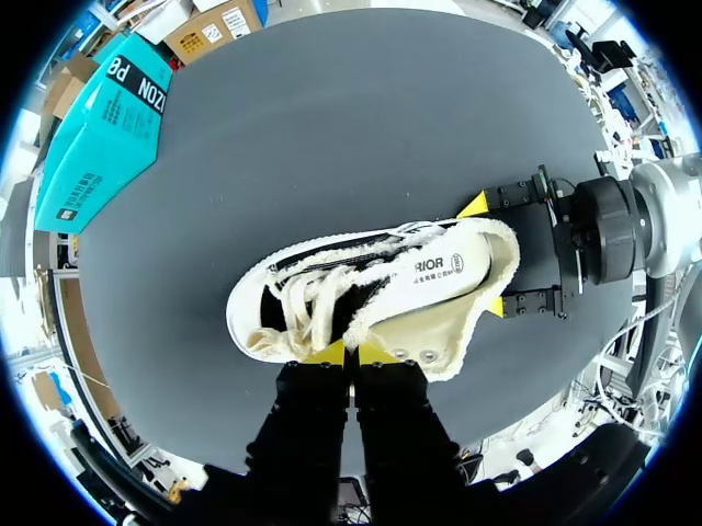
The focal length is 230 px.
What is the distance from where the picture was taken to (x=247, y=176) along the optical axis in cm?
21.5

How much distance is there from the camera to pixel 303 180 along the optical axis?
0.699 ft

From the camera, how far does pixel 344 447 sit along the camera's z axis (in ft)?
0.688

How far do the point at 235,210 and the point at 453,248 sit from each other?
8.27 inches

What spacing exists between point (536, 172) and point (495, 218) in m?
0.105

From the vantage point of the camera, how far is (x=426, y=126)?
0.694 ft

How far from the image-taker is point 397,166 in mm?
212

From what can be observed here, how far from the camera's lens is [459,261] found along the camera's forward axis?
0.577 feet

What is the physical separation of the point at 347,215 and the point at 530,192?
0.565 ft

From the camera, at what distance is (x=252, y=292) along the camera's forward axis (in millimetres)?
172

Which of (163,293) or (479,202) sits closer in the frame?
(479,202)

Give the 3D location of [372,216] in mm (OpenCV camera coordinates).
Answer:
(18, -39, 212)

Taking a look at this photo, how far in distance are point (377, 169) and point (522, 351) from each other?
26.8 centimetres

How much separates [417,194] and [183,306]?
285 millimetres

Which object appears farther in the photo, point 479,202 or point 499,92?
point 499,92

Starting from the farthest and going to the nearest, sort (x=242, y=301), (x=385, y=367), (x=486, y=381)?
(x=486, y=381) → (x=242, y=301) → (x=385, y=367)

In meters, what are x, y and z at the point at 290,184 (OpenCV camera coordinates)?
(-0.062, -0.072, 0.213)

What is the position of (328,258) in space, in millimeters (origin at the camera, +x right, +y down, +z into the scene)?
(-18, 0, 167)

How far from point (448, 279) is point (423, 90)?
0.219 meters

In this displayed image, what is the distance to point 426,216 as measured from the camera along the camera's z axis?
211 millimetres

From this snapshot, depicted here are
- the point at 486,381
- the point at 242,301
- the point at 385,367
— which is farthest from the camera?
the point at 486,381

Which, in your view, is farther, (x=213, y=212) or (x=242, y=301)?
(x=213, y=212)

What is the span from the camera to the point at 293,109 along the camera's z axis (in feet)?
0.703
